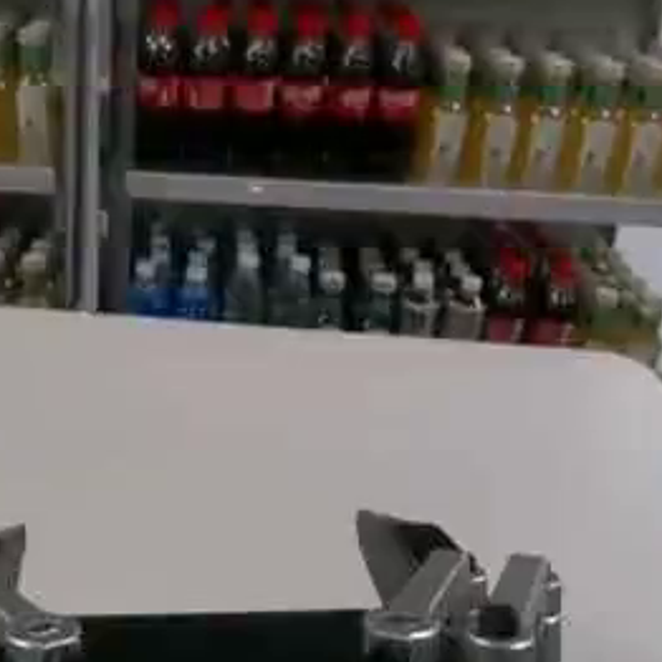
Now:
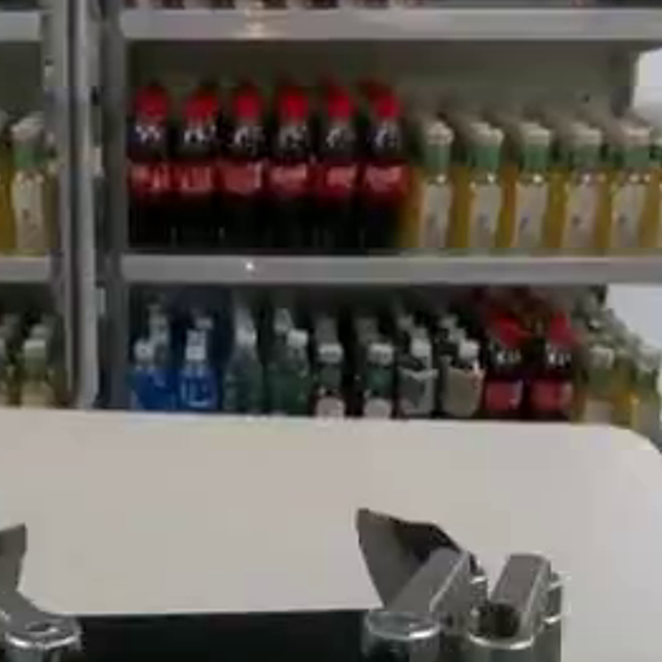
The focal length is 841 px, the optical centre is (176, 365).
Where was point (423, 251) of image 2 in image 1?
[432, 181]
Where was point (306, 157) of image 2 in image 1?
[320, 78]
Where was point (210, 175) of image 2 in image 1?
[221, 91]
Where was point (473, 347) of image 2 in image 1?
[476, 282]
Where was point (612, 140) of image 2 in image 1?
[635, 74]
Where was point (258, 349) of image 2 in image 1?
[260, 274]
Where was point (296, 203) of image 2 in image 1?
[307, 125]
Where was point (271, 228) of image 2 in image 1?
[280, 150]
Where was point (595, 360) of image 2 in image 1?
[598, 301]
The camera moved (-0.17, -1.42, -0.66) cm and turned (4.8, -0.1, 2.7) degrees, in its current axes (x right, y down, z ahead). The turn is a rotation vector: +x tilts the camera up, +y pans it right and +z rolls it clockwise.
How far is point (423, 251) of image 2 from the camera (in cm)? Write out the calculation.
In image 1: (432, 181)
Lens distortion: small
With the camera's turn undone = (432, 181) rotated by (-4.8, 0.1, -2.7) degrees = (423, 242)
Shift in y = 242 - 251 = -9 px, too small to triangulate
Depth by eye ≈ 129.2 cm
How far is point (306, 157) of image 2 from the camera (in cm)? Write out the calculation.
In image 1: (320, 78)
Lens distortion: small
With the camera's turn undone = (320, 78) rotated by (-4.8, 0.1, -2.7) degrees = (306, 148)
Shift in y = 148 - 157 = -9 px, too small to triangulate
Depth by eye ≈ 126.9 cm
